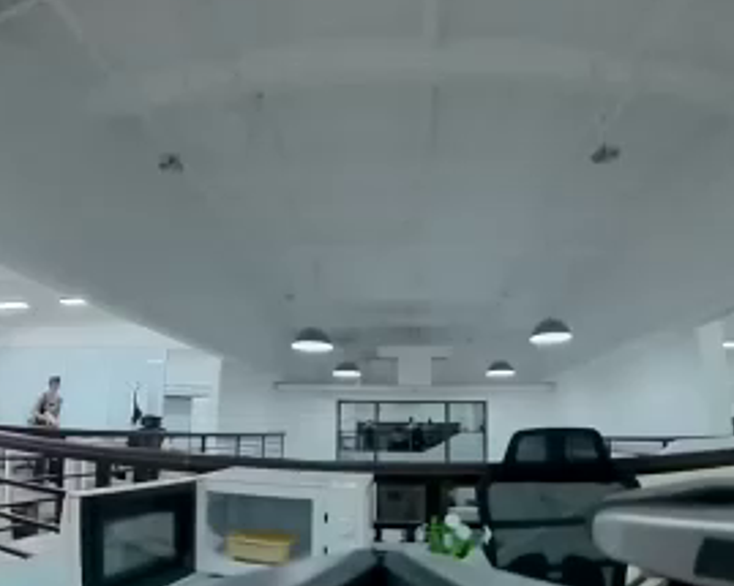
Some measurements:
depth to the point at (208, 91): 295.9 centimeters
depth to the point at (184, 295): 452.8 centimeters
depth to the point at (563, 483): 109.4 centimeters
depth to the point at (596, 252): 460.7 centimeters
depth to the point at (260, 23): 245.0 centimeters
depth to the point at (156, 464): 140.2 centimeters
